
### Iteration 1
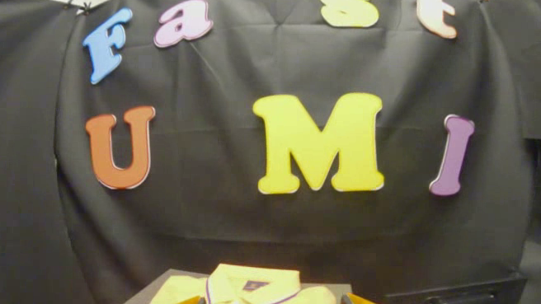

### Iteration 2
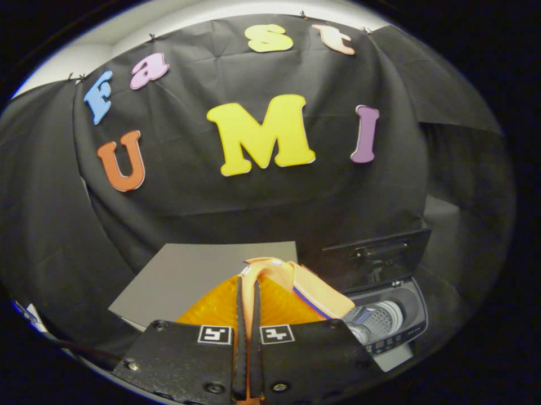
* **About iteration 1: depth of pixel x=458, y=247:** 27in

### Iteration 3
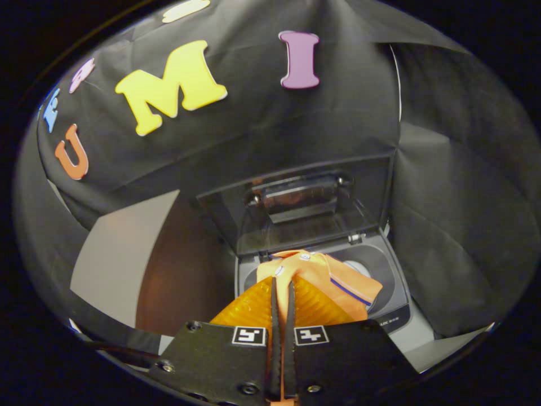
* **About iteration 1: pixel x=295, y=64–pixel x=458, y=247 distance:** 34in
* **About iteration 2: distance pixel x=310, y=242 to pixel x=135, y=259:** 39in
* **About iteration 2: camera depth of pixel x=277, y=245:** 17in
